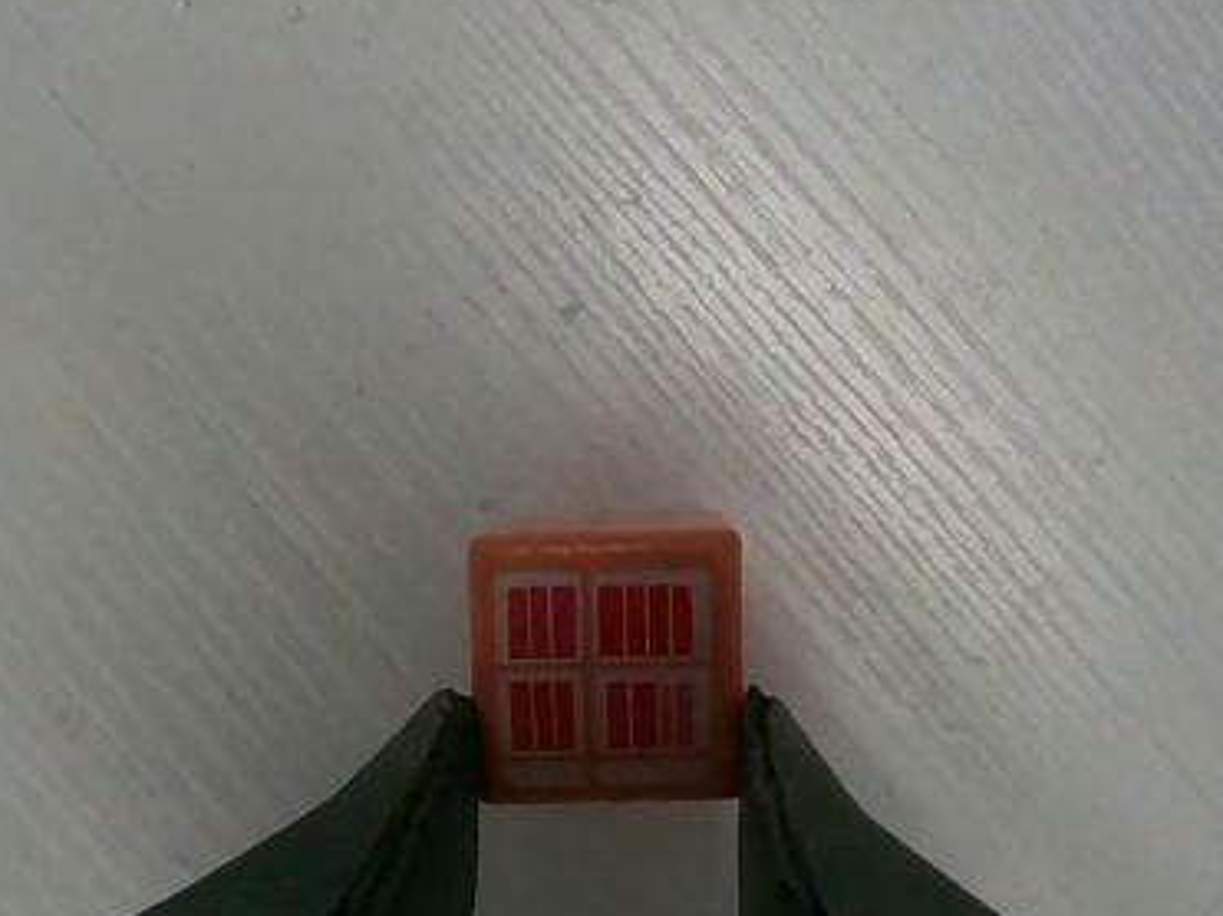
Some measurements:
A gripper closing on the brown-orange cube needs an opening of about 0.029 metres.
